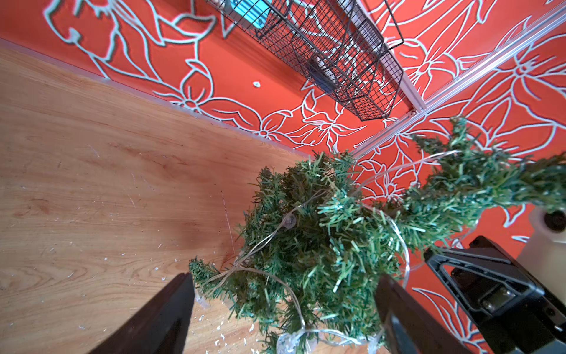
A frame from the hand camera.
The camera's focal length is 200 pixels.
<question>What distance is the globe bulb at x=289, y=220 from the camera at (centimeters)? Just the number.</question>
<answer>20.2</answer>
<question>Which one's nearer, the surface at x=165, y=301 or the surface at x=63, y=25?</question>
<answer>surface at x=165, y=301</answer>
<question>In this picture, how far from the camera is the surface at x=513, y=186 (centimeters)? Just the number.</question>
<answer>13.9</answer>
